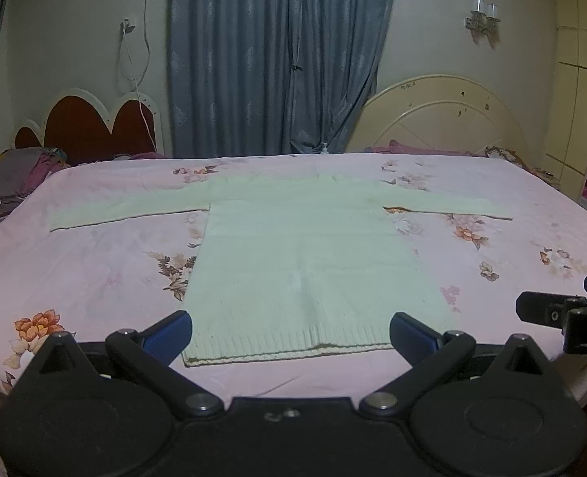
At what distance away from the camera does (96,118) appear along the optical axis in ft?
5.520

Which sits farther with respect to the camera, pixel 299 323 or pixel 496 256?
pixel 496 256

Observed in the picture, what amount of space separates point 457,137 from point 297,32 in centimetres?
140.4

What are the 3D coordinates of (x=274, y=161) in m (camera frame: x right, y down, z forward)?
(-0.057, -0.233, 0.898)

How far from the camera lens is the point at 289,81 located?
173.9cm

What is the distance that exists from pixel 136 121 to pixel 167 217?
1.594 m

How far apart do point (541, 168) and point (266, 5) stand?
270.3 cm

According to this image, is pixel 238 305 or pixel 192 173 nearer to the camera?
pixel 238 305

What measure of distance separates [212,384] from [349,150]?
6.454ft

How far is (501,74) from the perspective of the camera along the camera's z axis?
5.761ft

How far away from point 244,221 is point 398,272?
11.61 inches

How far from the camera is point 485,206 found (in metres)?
0.663

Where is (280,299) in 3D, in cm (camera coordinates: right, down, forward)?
(-1.7, 7.9, 38.9)

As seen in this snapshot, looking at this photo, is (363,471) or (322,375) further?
(322,375)

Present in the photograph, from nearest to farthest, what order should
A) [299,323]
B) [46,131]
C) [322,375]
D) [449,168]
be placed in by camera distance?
1. [322,375]
2. [299,323]
3. [449,168]
4. [46,131]

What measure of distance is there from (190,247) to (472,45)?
95.08 inches

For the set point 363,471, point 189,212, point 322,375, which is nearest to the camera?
point 363,471

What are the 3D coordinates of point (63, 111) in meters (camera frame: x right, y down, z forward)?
(-1.670, -0.928, 1.601)

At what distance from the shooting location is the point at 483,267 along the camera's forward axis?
449 millimetres

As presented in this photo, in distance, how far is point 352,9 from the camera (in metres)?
1.519

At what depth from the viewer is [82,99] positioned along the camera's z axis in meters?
1.598

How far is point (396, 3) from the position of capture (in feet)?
4.963

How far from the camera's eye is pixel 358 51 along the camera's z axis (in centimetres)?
168.2
